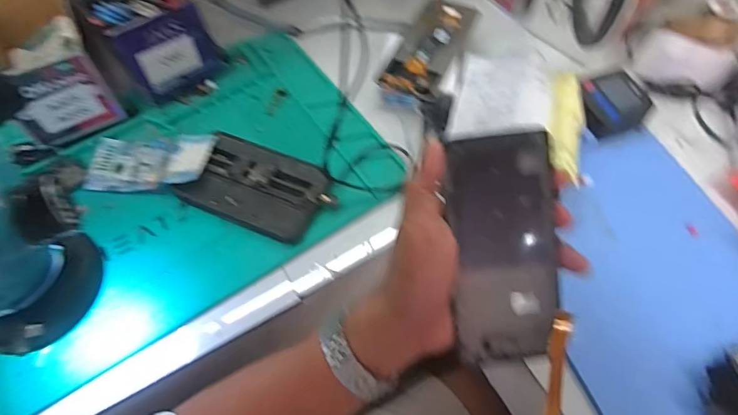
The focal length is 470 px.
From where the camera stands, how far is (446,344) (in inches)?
12.89

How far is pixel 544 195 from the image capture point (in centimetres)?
31.2

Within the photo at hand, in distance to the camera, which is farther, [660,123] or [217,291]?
[660,123]

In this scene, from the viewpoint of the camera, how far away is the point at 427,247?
29.5 centimetres

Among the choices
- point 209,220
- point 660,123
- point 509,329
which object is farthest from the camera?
point 660,123

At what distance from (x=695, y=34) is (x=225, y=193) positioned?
1.794 ft

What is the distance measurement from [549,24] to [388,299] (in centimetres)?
45.3

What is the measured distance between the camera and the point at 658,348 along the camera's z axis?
1.294ft

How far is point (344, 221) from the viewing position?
480mm

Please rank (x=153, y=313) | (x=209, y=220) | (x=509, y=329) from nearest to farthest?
(x=509, y=329) → (x=153, y=313) → (x=209, y=220)

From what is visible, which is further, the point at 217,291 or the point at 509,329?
the point at 217,291

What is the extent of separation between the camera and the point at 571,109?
472 millimetres

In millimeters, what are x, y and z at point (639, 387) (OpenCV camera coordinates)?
(229, 152, 396)

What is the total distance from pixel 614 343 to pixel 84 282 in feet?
1.415

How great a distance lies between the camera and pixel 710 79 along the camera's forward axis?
53.4cm

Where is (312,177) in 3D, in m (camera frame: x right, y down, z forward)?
(-0.057, -0.030, 0.475)

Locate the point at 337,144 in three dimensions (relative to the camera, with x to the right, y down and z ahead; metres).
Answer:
(-0.034, -0.068, 0.504)

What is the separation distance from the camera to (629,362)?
0.405 metres

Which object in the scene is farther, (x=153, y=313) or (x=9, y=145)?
(x=9, y=145)

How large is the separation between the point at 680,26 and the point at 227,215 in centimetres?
55.6

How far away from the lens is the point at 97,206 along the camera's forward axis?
48.9 centimetres

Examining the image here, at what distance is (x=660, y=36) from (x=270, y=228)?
0.480 meters

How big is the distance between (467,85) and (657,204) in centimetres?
23.1
